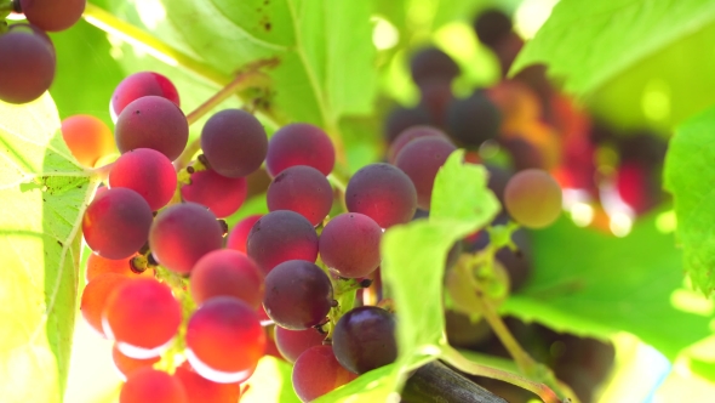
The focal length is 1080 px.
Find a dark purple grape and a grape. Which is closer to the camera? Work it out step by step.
Dark purple grape: at (152, 126), depth ~ 22.9 cm
Grape: at (224, 340), depth ~ 19.6 cm
Depths: 19.6 < 22.9
Closer: grape
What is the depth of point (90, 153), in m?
0.252
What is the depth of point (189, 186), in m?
0.239
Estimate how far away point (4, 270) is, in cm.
22.4
